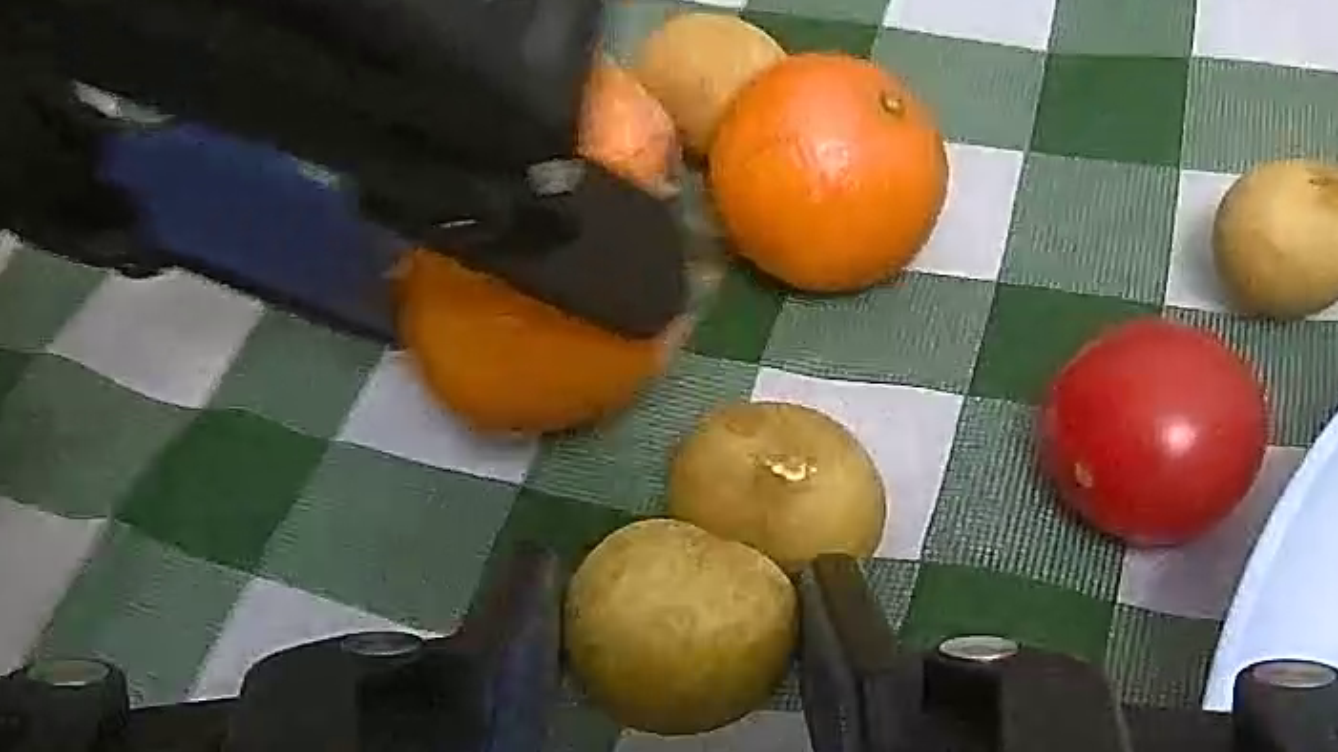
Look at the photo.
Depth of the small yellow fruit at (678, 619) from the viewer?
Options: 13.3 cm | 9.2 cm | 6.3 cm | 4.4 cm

13.3 cm

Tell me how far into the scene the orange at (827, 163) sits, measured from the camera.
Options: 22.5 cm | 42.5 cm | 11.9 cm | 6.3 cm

22.5 cm

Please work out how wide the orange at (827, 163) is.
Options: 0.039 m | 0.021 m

0.039 m

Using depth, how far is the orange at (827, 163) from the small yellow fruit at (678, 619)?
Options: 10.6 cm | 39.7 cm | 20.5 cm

10.6 cm

